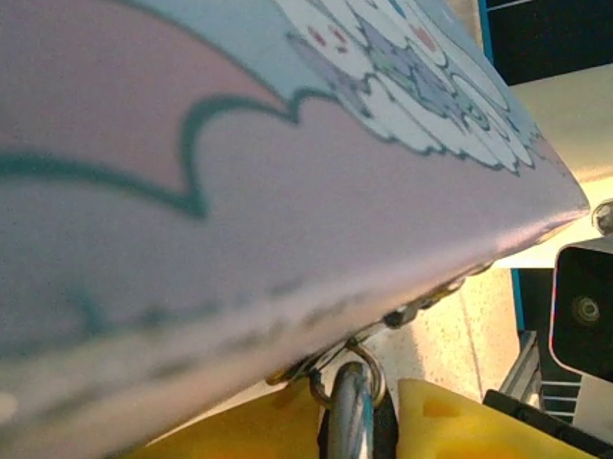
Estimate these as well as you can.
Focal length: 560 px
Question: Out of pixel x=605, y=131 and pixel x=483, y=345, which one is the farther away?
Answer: Pixel x=483, y=345.

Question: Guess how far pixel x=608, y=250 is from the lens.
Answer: 6.5 inches.

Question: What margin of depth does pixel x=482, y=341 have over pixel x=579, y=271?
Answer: 11.5 inches.

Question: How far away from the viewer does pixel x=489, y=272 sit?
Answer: 19.4 inches.

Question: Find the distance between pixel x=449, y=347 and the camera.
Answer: 15.5 inches.

